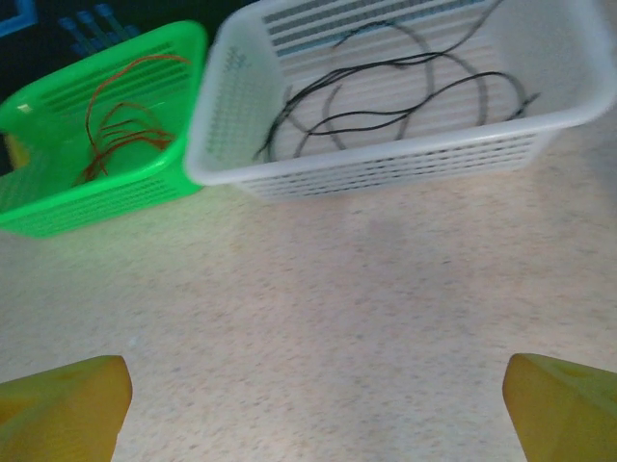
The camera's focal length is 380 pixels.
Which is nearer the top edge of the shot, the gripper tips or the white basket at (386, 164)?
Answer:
the white basket at (386, 164)
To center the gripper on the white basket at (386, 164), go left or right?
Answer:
right
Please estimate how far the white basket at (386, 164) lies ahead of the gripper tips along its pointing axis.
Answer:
247 millimetres
